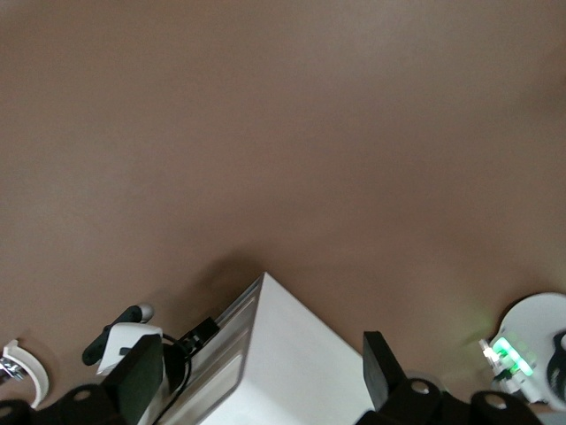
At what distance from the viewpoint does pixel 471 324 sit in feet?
2.103

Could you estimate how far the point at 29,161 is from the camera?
588 mm

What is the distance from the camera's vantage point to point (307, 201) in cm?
58.7

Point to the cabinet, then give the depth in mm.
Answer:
(297, 376), 426 mm

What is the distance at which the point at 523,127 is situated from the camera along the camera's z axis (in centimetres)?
53.7

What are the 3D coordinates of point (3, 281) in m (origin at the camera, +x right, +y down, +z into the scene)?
(-0.548, 0.130, 0.658)

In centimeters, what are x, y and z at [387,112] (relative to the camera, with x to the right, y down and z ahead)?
(16.2, -16.0, 54.0)

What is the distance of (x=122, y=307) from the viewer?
662 mm

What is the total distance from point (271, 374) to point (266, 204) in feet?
0.934

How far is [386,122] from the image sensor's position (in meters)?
0.544

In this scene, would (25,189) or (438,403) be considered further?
(25,189)

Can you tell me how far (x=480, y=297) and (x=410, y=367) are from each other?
0.630 ft

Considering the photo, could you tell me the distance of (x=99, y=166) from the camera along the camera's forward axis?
23.04 inches

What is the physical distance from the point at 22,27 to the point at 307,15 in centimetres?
44.1

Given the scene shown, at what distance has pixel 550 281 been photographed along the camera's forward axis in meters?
0.610

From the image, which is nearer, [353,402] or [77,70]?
[353,402]

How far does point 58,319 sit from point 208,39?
0.603 meters

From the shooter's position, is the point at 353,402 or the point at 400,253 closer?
the point at 353,402
